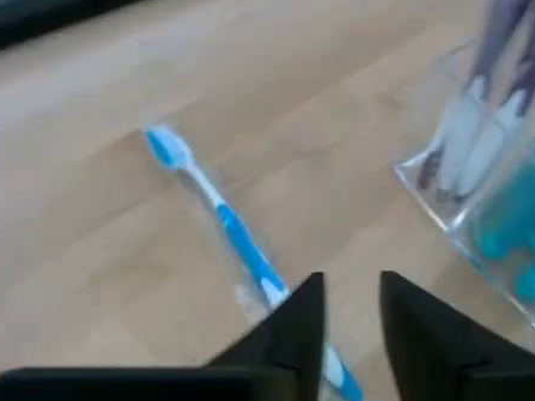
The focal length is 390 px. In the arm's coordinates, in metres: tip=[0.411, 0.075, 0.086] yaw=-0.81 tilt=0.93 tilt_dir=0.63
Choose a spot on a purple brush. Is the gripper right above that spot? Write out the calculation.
Purple brush: at (492, 43)
Going straight down, the gripper lands at: (303, 361)
Gap right in the image ≈ 0.077 m
Gap up in the image ≈ 0.129 m
Image right, in the arm's axes = (cos(yaw), sin(yaw)) = (cos(-0.81), sin(-0.81)) = (0.689, -0.724)
Image up, in the arm's axes = (-sin(yaw), cos(yaw)) = (0.724, 0.689)
Move = gap right × image right + gap up × image up = 0.077 × (0.689, -0.724) + 0.129 × (0.724, 0.689) = (0.146, 0.033) m
Target = tip + move = (0.411, 0.075) + (0.146, 0.033) = (0.557, 0.108) m
Length of the move = √(0.146² + 0.033²) = 0.150 m
Lined up (within 0.02 m)? 0.150 ≥ 0.02, so no
